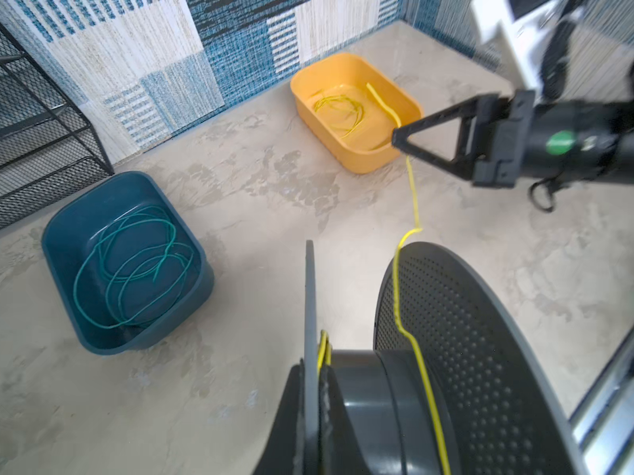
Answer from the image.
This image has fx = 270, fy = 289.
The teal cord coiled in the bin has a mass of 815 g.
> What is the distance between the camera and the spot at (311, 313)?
97 mm
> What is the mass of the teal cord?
The teal cord has a mass of 815 g.
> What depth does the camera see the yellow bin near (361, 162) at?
439 mm
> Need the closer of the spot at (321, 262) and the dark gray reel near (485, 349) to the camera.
The dark gray reel near (485, 349)
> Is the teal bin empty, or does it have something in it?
It has something in it
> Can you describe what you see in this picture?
A black robot gripper is near a yellow cord that runs from a yellow-orange bin to a dark reel, with a teal bin holding a coiled teal cord on a mottled beige surface.
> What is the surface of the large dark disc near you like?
It is covered in a regular pattern of small dots.
